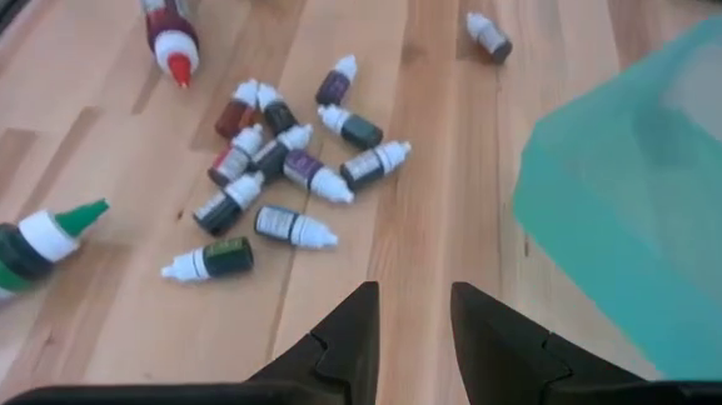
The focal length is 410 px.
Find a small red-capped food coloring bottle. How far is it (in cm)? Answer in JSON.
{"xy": [173, 43], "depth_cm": 28.2}
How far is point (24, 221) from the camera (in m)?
0.215
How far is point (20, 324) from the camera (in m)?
0.220
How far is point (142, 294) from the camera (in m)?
0.229
